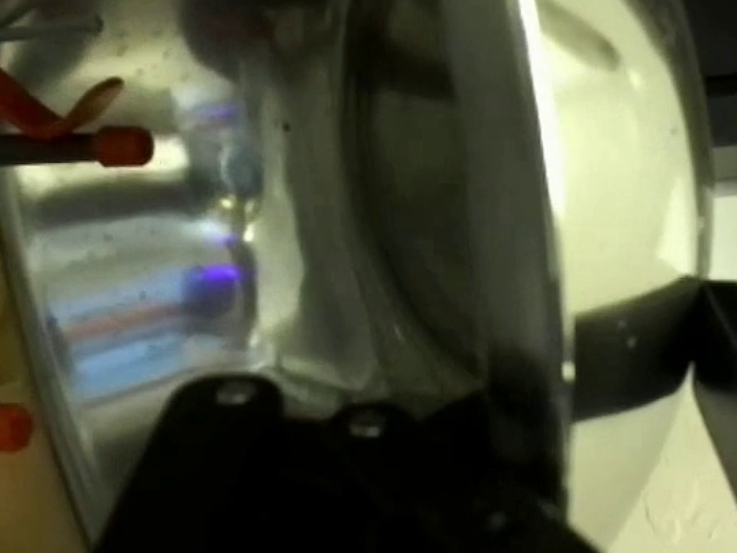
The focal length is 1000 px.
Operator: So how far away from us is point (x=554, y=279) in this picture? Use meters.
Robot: Roughly 0.117 m.
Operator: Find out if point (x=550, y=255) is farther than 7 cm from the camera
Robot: Yes.
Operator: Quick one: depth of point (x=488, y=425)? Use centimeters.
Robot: Roughly 12.5 cm.
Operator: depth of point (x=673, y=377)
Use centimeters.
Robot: Roughly 15.9 cm.
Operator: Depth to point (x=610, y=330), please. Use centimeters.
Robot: Roughly 14.2 cm.
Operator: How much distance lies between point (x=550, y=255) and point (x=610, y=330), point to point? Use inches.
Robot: Roughly 1.3 in.
